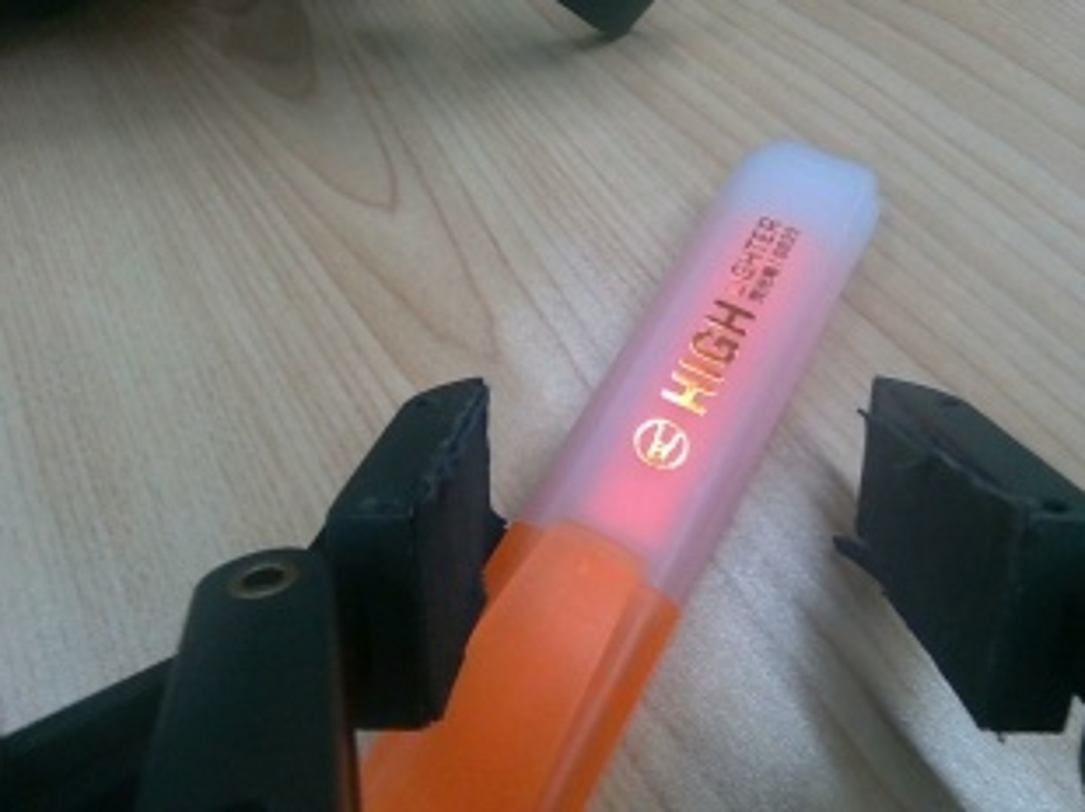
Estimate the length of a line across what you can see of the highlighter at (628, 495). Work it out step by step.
Physical size ≈ 2.3 cm
Edges: (560, 453), (711, 548)
Size in the image = √((711 − 560)² + (548 − 453)²) = 178 px
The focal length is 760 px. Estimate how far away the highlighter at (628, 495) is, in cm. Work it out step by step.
Distance = focal length × physical size / size in the image = 760 × 2.3 / 178 = 9.8 cm
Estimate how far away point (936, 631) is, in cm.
7.8
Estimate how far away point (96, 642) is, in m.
0.100
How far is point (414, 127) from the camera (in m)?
0.153
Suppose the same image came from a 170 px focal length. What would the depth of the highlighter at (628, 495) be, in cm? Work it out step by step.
Distance = focal length × physical size / size in the image = 170 × 2.3 / 178 = 2.2 cm
